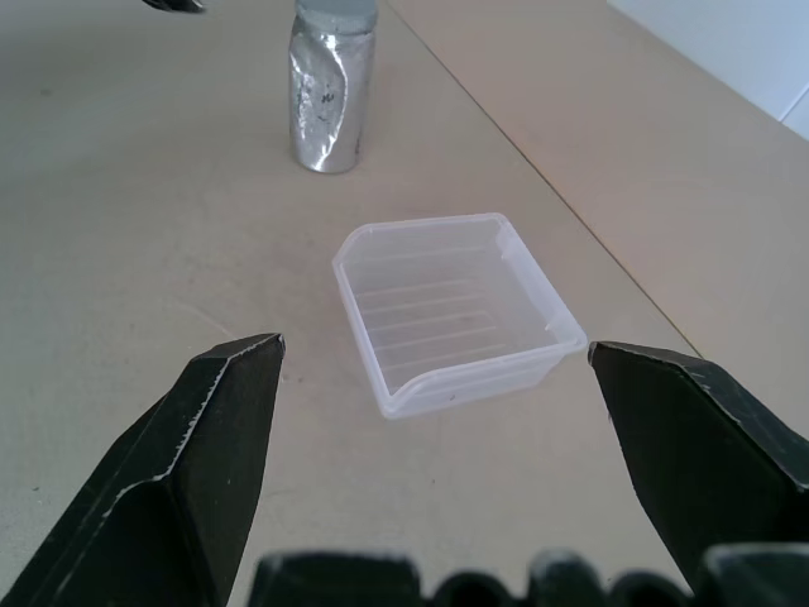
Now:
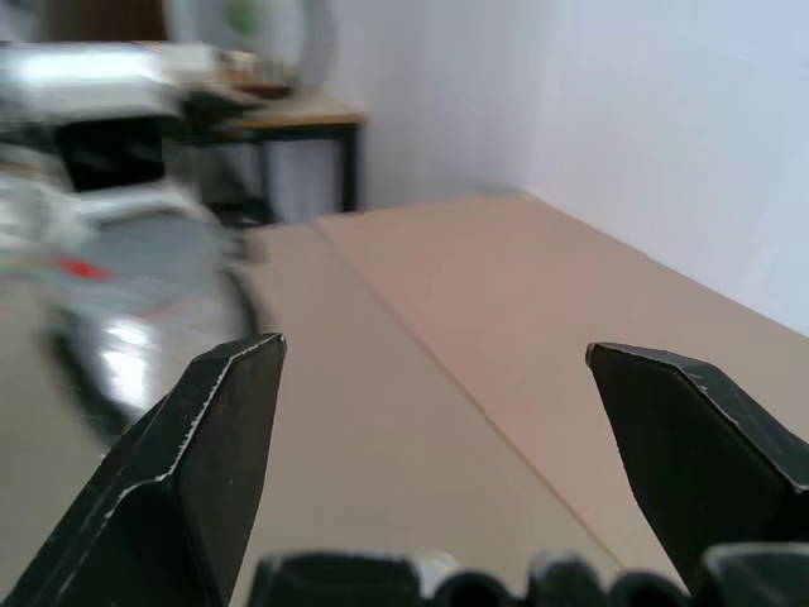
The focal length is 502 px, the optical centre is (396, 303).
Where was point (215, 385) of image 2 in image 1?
on the gripper
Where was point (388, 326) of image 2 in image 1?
[435, 89]
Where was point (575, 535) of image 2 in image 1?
[597, 278]
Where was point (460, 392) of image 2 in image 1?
[503, 156]
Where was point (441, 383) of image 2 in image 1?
[486, 146]
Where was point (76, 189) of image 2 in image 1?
out of view
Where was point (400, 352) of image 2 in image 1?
[446, 113]
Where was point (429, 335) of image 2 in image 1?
[475, 104]
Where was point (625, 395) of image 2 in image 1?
on the gripper
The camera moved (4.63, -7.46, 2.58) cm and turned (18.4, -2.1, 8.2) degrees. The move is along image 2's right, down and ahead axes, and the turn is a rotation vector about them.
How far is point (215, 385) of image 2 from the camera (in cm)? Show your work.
Same point in image 1: it moves with the camera, so can't triangulate
Estimated depth ≈ 7.1 cm
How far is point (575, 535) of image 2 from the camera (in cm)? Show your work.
Same point in image 1: (597, 278)
Lens distortion: small
Without the rotation = (597, 278) rotated by (-18.4, 2.1, -8.2) degrees = (631, 411)
Disparity in y = 411 − 535 = -124 px
Pixels from centre = 411 − 303 = 108 px
Depth = (focal length × move down − pixels from centre × move ahead) ÷ disparity = (502 × (-7.46) − 108 × 2.58) ÷ (-124) = (-3744.92 − 278.64) ÷ (-124) = -4023.56 ÷ (-124) = 32.4 cm
